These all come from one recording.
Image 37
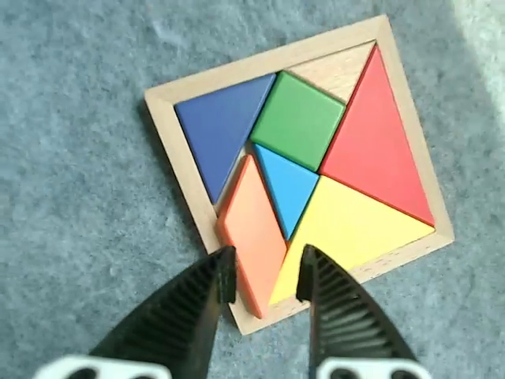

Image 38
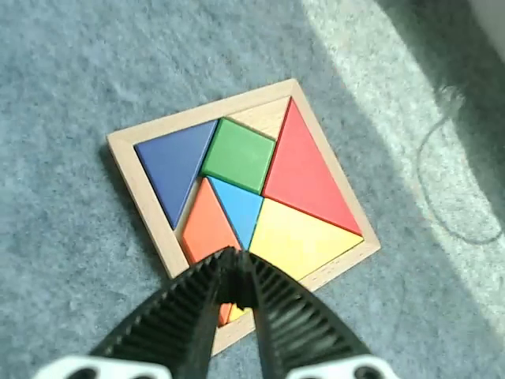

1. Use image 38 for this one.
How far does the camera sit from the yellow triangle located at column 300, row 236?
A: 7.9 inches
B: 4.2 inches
A
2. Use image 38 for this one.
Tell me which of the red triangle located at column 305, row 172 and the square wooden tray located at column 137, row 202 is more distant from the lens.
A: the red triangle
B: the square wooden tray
A
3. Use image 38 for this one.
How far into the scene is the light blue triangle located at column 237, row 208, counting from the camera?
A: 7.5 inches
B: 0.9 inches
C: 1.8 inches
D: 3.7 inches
A
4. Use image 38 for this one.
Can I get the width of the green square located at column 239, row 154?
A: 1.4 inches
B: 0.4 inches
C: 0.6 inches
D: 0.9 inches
A
